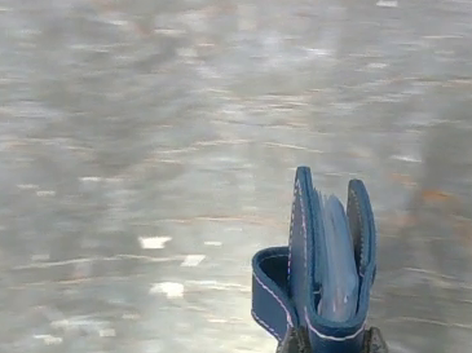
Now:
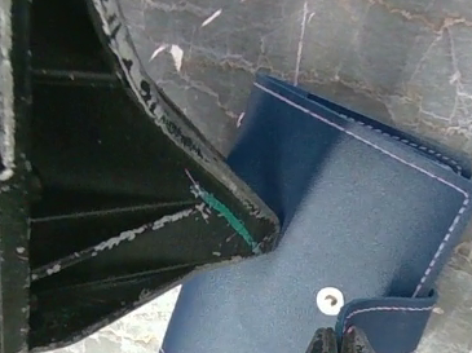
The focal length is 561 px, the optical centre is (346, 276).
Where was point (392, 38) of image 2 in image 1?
hidden
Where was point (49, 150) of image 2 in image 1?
moved
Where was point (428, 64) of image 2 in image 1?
hidden
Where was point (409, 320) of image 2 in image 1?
out of view
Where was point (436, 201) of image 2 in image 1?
hidden
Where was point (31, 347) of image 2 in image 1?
moved
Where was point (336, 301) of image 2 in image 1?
out of view
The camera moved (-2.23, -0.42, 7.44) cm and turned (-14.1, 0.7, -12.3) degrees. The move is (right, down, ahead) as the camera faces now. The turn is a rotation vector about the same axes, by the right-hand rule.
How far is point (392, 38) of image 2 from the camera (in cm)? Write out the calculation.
In image 1: hidden, so can't triangulate
Depth by eye ≈ 17.1 cm
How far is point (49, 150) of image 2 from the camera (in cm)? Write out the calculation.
In image 1: it moved, so can't triangulate
Depth by eye ≈ 10.7 cm
